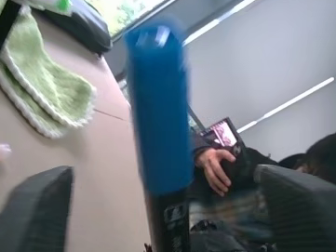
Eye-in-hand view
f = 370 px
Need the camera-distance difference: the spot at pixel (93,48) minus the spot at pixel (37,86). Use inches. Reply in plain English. I'd say 13.6 inches.
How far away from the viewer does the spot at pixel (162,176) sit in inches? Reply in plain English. Estimated at 3.8 inches.
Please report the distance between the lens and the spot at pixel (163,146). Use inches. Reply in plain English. Looks like 3.6 inches.
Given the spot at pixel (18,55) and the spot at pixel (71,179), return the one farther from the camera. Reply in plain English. It's the spot at pixel (18,55).
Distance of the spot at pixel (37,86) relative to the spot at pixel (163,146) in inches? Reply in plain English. roughly 11.6 inches
